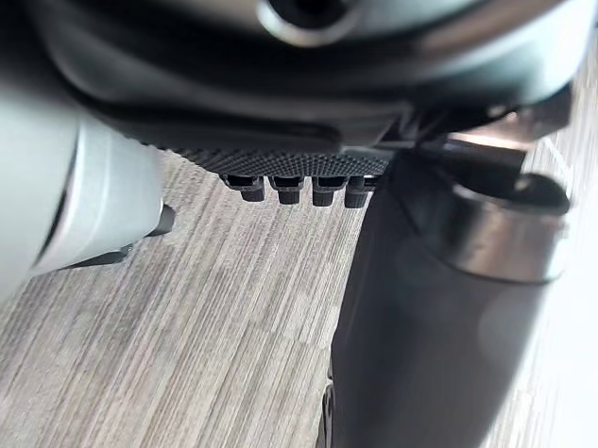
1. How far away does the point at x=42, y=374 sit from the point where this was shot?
Approx. 18.7 inches.
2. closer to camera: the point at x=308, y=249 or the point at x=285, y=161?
The point at x=285, y=161.
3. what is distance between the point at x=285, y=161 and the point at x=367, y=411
Approx. 2.6 inches.
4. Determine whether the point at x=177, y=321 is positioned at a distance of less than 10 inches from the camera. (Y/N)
N.
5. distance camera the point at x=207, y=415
Approx. 23.0 inches.
